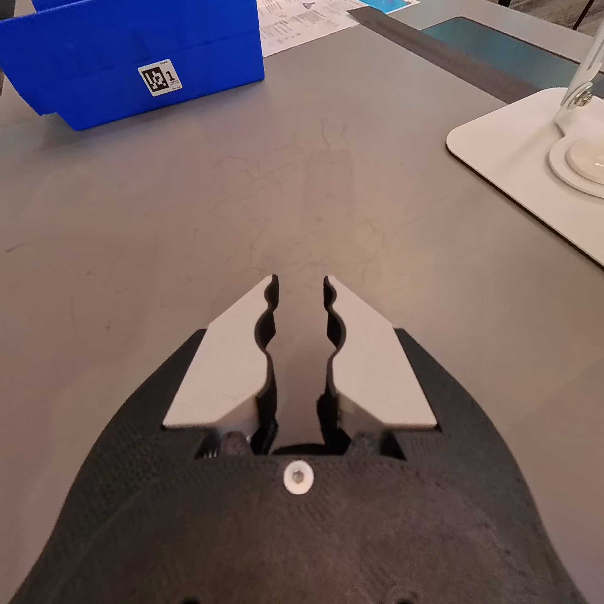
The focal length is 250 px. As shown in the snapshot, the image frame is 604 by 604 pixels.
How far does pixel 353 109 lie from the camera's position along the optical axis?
30.2 cm

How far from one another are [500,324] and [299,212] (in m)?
0.18

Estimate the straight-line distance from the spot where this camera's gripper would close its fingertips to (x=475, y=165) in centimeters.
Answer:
21.4

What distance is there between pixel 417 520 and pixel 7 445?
0.839ft

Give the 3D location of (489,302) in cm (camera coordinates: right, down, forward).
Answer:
(13.4, 0.1, 18.0)

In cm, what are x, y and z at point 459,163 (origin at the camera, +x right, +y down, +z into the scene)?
(15.3, -13.4, 24.5)

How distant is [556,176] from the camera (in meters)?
0.22

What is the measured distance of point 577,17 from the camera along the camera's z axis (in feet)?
5.57

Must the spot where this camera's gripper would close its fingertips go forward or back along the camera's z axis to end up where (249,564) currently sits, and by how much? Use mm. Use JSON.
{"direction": "back", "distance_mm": 113}

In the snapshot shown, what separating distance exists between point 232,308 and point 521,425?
17.4 cm

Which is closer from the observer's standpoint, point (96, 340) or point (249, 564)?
point (249, 564)

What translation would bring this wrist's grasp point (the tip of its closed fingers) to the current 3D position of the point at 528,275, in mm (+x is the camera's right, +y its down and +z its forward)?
(166, -4, 34)

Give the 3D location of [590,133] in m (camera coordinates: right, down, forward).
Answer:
(0.265, -0.155, 0.233)

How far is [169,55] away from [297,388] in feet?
1.33

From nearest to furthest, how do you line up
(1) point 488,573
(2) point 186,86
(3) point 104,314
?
(1) point 488,573, (3) point 104,314, (2) point 186,86

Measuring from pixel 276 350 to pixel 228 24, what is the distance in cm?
37.9

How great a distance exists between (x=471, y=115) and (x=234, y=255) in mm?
296

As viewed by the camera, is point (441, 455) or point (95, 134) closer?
point (441, 455)

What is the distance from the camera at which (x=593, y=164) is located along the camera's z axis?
0.692ft

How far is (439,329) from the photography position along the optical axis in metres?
0.18

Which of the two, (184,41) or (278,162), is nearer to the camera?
(278,162)

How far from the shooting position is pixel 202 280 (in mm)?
213

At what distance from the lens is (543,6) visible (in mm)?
1808

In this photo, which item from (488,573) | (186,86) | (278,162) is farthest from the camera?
(186,86)

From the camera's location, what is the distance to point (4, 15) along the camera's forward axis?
1285 millimetres

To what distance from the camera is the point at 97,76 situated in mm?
298

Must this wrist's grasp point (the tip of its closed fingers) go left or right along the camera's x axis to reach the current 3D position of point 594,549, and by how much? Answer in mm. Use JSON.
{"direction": "right", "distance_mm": 139}
